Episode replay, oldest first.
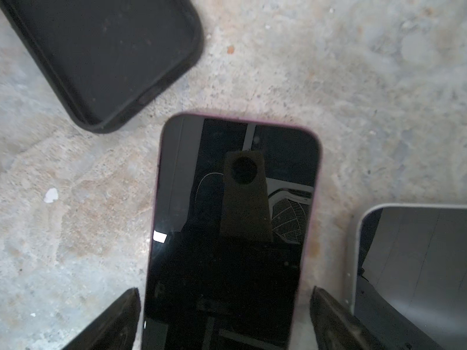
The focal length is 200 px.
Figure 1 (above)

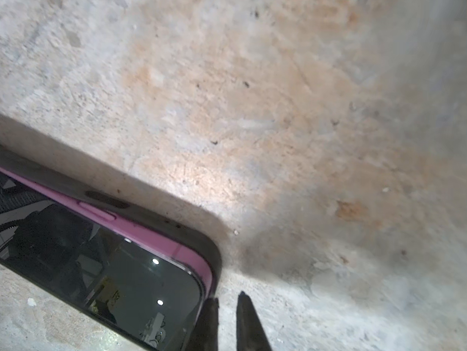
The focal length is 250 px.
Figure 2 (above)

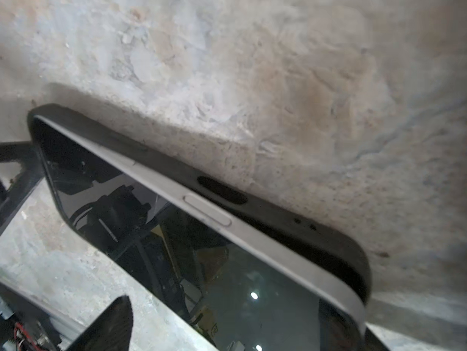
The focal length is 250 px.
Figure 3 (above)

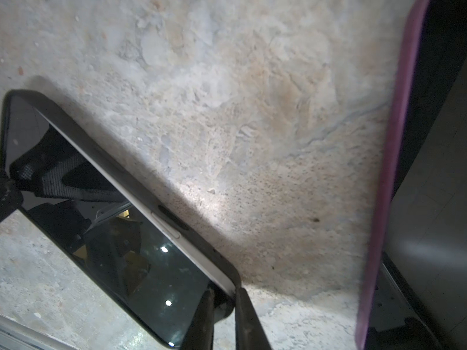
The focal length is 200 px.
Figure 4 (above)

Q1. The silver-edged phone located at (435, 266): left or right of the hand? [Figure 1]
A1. right

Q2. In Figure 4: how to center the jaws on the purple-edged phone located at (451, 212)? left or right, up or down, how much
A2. right by 7.8cm; up by 5.2cm

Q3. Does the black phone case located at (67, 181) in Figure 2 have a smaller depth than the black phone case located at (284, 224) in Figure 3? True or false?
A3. false

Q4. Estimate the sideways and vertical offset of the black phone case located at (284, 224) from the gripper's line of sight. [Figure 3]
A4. right by 2.0cm; up by 3.7cm

